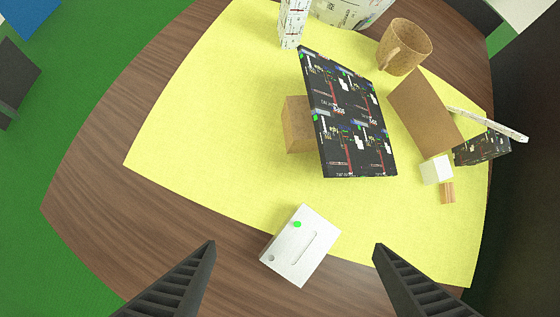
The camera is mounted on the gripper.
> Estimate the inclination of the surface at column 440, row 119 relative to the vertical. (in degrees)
0
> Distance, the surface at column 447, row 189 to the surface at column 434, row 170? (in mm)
60
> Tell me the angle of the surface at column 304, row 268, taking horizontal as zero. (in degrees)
0
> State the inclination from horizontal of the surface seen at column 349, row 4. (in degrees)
79
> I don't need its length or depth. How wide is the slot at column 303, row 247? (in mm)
9
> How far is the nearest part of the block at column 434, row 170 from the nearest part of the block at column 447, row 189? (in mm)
6
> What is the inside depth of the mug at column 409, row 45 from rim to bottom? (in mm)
81
